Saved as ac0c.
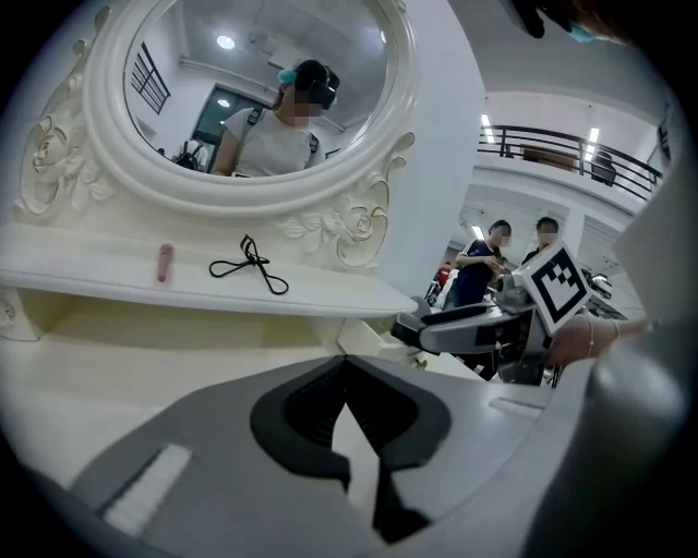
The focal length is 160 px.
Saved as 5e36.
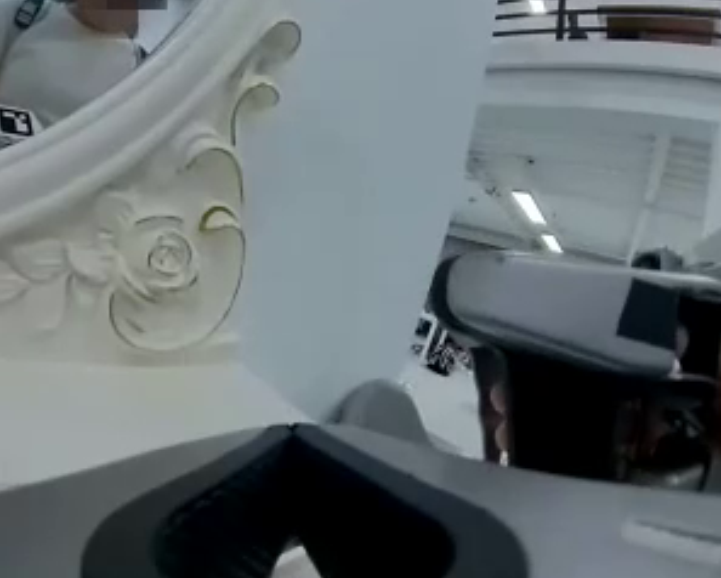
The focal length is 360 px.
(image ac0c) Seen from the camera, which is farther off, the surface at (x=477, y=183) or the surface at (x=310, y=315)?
The surface at (x=477, y=183).

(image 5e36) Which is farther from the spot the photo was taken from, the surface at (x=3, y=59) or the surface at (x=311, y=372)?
The surface at (x=311, y=372).

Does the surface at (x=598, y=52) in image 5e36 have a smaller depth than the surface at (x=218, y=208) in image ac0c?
No.

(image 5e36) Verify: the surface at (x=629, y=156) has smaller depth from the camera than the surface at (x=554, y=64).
No.

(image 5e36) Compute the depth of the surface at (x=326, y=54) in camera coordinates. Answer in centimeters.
About 34.6 centimeters.

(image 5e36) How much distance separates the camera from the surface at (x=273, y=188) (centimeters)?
About 35.1 centimeters.

